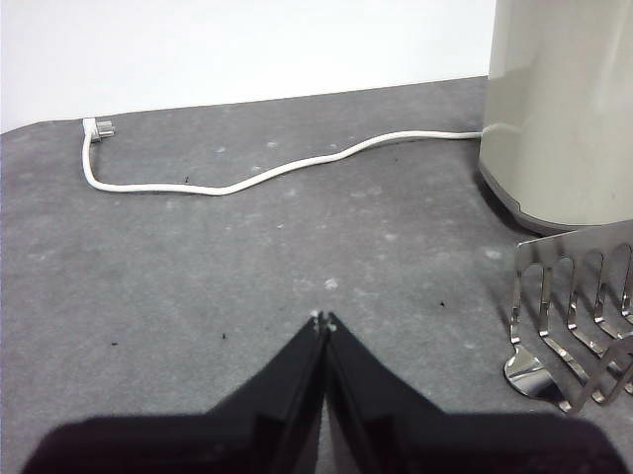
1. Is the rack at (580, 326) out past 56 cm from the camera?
Nope
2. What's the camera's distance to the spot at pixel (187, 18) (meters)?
Approximately 0.656 m
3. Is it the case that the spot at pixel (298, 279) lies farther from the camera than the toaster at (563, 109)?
Yep
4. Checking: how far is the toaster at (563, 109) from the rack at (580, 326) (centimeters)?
Approximately 13.7 cm
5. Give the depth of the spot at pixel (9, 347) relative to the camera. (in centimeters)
Approximately 30.3 cm
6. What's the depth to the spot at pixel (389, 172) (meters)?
Approximately 0.473 m
